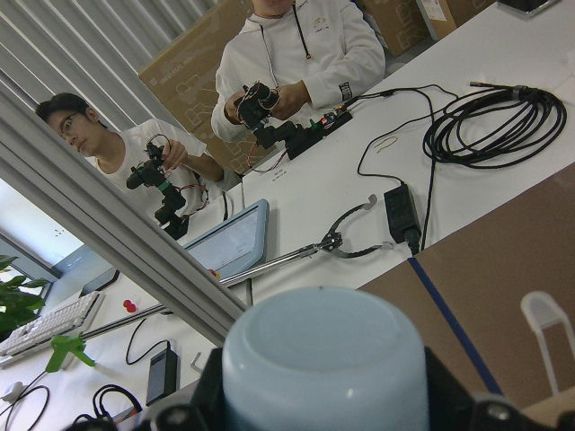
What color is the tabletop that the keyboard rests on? White
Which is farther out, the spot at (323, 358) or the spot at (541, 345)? spot at (541, 345)
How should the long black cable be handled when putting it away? Coil it loosely without sharp bends or kinks.
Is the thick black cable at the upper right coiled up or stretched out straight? Coiled up
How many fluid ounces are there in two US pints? There are 32 US fluid ounces in two US pints.
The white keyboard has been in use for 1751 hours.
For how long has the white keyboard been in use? 1751 hours
